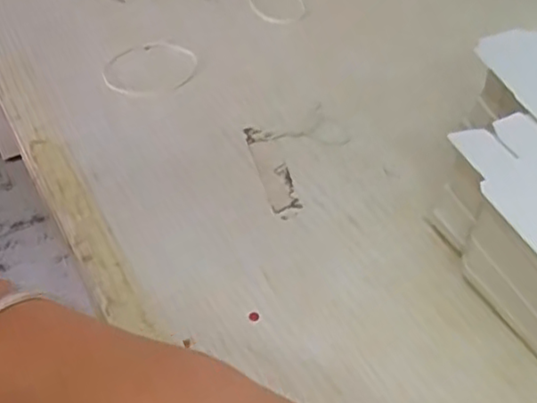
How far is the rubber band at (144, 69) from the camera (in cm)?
42.0
